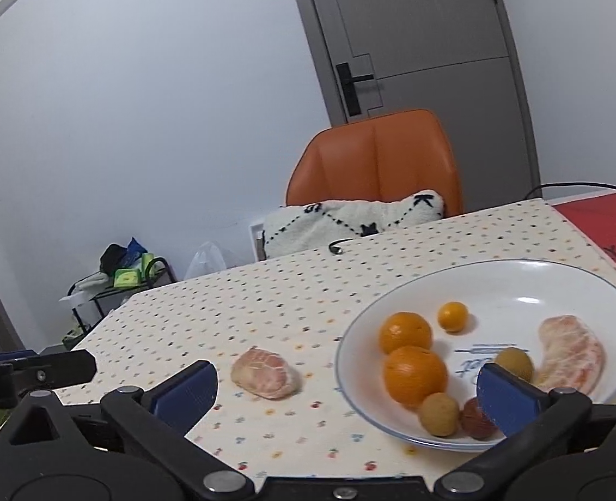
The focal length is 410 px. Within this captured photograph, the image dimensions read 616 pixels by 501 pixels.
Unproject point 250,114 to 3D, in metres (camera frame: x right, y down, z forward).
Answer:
(-0.269, -0.616, 1.776)

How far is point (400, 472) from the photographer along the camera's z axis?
0.671 ft

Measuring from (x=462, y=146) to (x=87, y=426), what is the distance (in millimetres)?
1826

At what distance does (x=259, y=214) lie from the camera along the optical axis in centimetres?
192.8

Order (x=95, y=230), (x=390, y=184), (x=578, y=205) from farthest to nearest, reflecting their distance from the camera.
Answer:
(x=95, y=230) > (x=390, y=184) > (x=578, y=205)

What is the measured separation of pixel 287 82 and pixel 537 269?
5.337 feet

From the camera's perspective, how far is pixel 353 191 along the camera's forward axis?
1.068 meters

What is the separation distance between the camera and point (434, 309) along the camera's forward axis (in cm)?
32.6

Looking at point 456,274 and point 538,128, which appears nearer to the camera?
point 456,274

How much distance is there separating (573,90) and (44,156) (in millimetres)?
2598

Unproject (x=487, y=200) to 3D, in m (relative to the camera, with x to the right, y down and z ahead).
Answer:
(0.819, -0.235, 1.738)

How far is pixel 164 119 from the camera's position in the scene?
1833 millimetres

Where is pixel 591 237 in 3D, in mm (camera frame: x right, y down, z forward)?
(327, -19, 390)

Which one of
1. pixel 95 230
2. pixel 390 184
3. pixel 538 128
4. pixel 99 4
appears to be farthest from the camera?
pixel 95 230

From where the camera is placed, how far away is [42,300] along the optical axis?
7.678ft

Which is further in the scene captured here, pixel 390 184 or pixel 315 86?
pixel 315 86

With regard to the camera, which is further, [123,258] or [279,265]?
[123,258]

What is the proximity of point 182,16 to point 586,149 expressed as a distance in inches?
71.05

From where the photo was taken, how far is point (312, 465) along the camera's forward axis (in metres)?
0.231

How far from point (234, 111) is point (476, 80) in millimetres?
1090

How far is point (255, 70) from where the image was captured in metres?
1.702

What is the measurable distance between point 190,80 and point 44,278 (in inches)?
63.22

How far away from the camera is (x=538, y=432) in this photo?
64 millimetres
